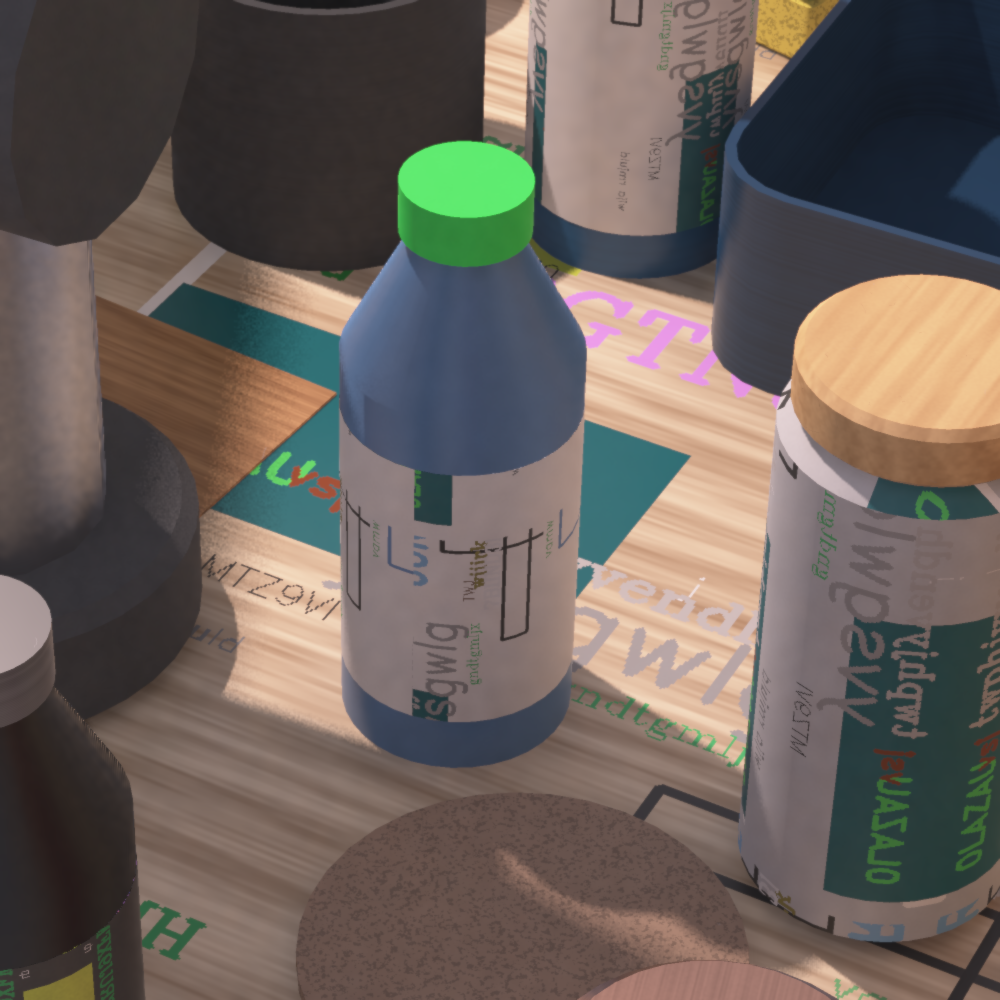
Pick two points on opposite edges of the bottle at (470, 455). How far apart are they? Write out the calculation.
Real span ≈ 5.6 cm
Opposite edges: (340, 455), (582, 455)
Apparent span = 582 − 340 = 242 px
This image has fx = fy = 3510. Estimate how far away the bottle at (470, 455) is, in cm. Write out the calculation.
Distance from the camera = focal length × real span ÷ apparent span = 3510 × 5.6 ÷ 242 = 81.2 cm
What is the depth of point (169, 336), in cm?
97.5
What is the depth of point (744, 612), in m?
0.890
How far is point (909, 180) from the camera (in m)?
1.040
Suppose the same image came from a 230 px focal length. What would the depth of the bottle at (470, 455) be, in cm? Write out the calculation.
Distance from the camera = focal length × real span ÷ apparent span = 230 × 5.6 ÷ 242 = 5.3 cm
